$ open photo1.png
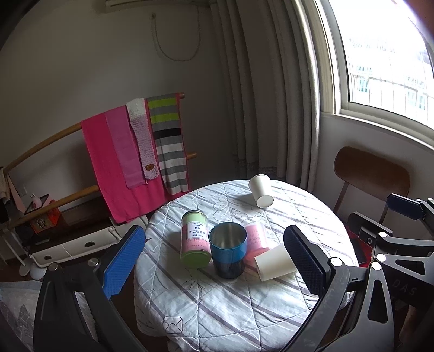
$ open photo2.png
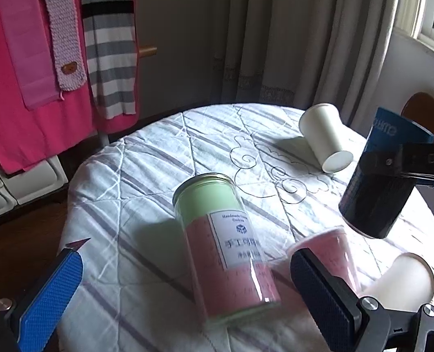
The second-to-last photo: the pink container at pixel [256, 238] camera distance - 32.5 cm.
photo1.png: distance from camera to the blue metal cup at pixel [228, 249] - 25.3 cm.
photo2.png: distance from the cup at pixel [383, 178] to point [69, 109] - 101.4 cm.
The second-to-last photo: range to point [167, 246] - 40.3 cm.
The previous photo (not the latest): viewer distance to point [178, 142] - 118.7 cm.
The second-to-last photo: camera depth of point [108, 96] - 108.8 cm.
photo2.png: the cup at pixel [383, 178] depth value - 18.2 cm.
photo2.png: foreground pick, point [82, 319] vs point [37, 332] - Point [37, 332].
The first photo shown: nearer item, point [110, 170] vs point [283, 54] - Point [283, 54].
